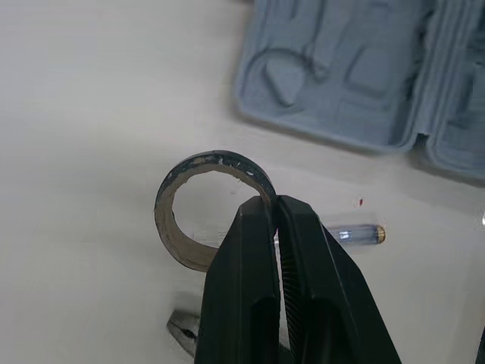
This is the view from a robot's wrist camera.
Given the spot at x=416, y=176 and the spot at x=174, y=247, the farther one from the lens is the spot at x=416, y=176.
In this image, the depth of the spot at x=243, y=249 is roughly 6.8 centimeters.
Depth comparison of the spot at x=238, y=176 and the spot at x=280, y=125: the farther is the spot at x=280, y=125.
Compared with the spot at x=334, y=262, the spot at x=177, y=249 is farther from the lens by 3.3 centimeters.
The distance from the camera to the tape roll seen at x=215, y=157 is 8.6 centimeters.
